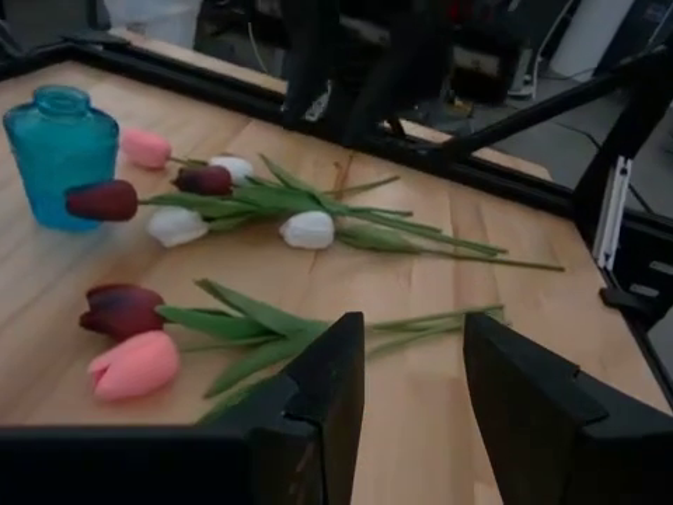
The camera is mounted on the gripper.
- Would you say the surface at (x=185, y=142) lies more than 900 millimetres from where the camera is? True or false?
- False.
- From where this photo was taken, how far away is the surface at (x=269, y=448) (millimetres)?
- 40 millimetres.
- Of the surface at (x=65, y=212) and the surface at (x=595, y=24), which lies nearer to the camera?
- The surface at (x=65, y=212).
- the depth at the surface at (x=202, y=296) (millimetres)?
- 354 millimetres.
- Distance from camera to the surface at (x=480, y=253): does it exceed 200 millimetres? True or false?
- True.
- please estimate depth for the surface at (x=543, y=365)
In millimetres, please.
- 74 millimetres.
- In three-dimensional space, how far apart are the surface at (x=543, y=365) and the surface at (x=480, y=253) (millimetres)?
- 448 millimetres.
